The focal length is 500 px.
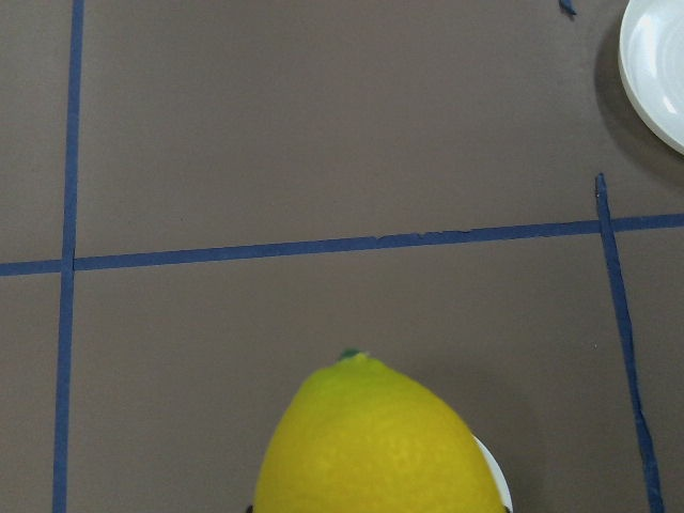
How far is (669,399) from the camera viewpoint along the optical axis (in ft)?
1.11

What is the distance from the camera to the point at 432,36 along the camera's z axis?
0.40 m

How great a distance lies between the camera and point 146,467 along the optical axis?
1.151ft

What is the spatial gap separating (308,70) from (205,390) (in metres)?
0.26

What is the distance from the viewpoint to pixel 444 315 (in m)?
0.36

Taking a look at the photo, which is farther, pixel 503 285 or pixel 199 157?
pixel 199 157

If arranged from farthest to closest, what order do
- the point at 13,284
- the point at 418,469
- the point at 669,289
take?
1. the point at 13,284
2. the point at 669,289
3. the point at 418,469

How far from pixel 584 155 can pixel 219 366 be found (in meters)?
0.31

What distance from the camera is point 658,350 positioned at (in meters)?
0.34

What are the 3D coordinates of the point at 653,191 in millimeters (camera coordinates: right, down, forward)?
(230, -49, 365)

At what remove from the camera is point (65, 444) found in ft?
1.17

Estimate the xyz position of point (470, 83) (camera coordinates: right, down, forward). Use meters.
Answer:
(0.101, -0.137, 0.390)

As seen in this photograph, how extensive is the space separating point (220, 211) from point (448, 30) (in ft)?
0.76

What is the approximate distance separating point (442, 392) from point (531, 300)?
0.09m

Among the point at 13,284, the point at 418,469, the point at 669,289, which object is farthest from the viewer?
the point at 13,284

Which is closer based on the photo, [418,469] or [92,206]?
[418,469]

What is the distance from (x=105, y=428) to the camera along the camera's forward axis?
0.36 metres

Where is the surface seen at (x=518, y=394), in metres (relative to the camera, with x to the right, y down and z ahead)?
(0.123, 0.095, 0.345)

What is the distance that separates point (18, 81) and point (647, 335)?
528mm

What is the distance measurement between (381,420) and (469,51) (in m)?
0.34

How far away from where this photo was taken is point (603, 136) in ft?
1.23

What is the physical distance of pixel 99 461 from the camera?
1.159 feet

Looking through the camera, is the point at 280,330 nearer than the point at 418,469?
No
